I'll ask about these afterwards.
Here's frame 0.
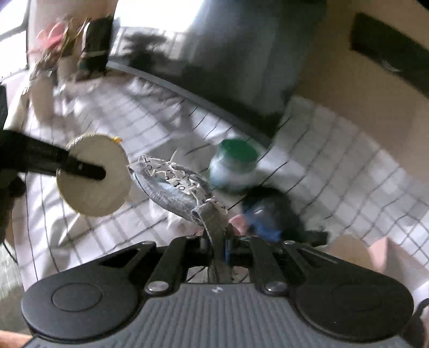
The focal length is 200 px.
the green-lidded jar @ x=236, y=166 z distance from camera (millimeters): 296
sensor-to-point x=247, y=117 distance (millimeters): 318
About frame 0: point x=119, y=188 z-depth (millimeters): 214
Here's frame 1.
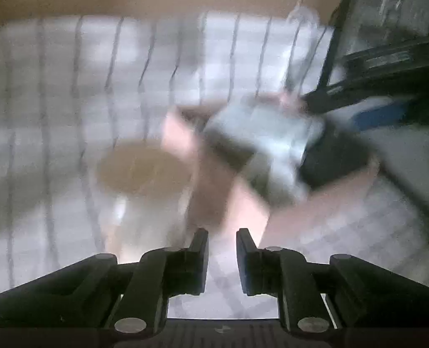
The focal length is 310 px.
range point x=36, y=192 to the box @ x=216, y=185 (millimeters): 203
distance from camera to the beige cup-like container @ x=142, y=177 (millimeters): 210
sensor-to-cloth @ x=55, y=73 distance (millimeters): 333
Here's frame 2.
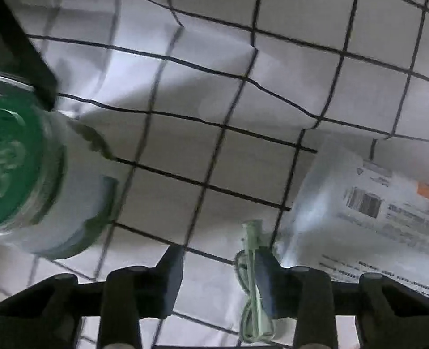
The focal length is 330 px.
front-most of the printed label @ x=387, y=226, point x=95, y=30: printed label @ x=387, y=226
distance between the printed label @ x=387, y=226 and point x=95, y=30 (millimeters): 215
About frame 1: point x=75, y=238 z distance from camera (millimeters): 276
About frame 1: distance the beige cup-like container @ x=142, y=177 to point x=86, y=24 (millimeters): 211
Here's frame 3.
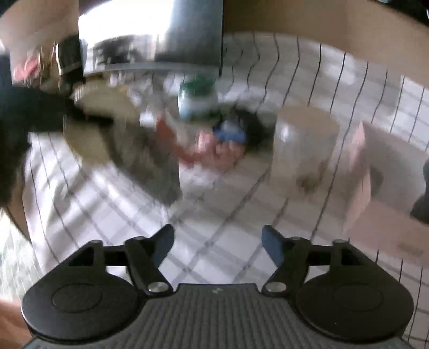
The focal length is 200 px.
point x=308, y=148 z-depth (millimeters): 184
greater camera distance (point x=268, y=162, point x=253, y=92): point x=253, y=92
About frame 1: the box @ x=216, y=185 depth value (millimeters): 322
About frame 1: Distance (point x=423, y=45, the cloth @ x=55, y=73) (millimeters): 377
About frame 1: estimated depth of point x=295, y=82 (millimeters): 490
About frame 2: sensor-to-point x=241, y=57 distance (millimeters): 177
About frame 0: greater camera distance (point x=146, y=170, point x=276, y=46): point x=276, y=46
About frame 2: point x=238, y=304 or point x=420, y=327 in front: point x=420, y=327
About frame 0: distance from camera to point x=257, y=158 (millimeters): 303
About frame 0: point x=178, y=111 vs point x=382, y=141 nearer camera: point x=382, y=141
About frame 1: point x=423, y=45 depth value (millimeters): 146
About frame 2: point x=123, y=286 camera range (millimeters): 85
